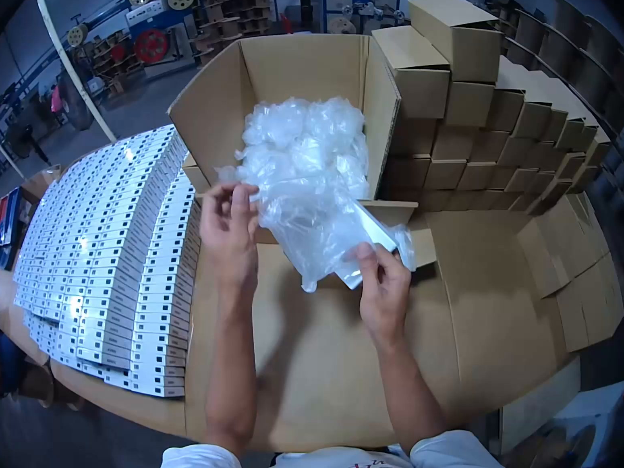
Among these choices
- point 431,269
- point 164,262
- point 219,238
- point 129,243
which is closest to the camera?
point 219,238

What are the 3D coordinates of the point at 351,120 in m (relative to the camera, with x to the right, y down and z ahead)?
(0.093, -0.262, 0.528)

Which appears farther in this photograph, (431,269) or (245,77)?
(431,269)

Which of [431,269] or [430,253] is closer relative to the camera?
[430,253]

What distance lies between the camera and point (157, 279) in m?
0.453

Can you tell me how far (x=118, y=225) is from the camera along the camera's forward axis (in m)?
0.418

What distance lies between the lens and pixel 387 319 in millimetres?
258

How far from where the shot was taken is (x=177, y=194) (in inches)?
22.20

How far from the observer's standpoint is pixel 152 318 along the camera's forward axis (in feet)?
1.339

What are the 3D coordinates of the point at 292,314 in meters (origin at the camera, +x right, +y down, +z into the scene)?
(-0.039, 0.168, 0.495)

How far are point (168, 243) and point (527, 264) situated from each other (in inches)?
39.88

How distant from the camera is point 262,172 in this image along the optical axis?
43.9 centimetres

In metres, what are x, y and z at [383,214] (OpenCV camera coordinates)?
(0.133, -0.036, 0.447)

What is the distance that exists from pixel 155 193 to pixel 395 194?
57.8cm

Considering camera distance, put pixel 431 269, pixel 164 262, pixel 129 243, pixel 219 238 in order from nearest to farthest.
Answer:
pixel 219 238 < pixel 129 243 < pixel 164 262 < pixel 431 269

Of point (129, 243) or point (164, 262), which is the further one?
point (164, 262)

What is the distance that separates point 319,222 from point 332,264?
5.1 centimetres

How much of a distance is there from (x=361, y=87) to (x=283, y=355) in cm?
62.2

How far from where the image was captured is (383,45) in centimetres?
32.7

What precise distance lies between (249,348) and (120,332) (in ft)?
0.966

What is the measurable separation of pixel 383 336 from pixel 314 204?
0.169 metres

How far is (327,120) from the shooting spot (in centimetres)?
48.4

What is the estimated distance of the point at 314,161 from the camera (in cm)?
48.1
